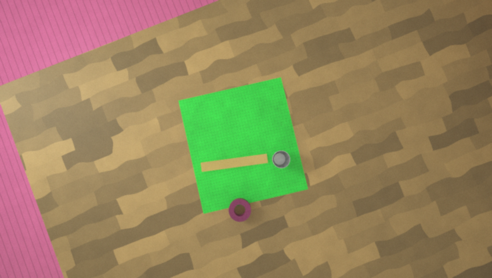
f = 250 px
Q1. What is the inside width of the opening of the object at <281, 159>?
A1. 4.5 centimeters

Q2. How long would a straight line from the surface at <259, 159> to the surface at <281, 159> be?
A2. 6.3 centimeters

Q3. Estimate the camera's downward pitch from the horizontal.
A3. 87°

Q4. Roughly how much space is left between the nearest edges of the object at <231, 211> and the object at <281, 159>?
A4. 12.6 centimeters

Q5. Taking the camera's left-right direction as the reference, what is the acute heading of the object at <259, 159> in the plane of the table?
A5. 8°

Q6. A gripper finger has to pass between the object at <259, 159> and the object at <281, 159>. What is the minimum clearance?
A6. 1.5 centimeters

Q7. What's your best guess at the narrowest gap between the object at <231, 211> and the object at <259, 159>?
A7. 8.7 centimeters

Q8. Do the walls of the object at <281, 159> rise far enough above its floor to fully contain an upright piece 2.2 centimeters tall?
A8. yes

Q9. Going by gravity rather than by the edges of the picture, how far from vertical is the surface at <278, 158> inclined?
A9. 90°

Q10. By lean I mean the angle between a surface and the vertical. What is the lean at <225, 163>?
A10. 90°

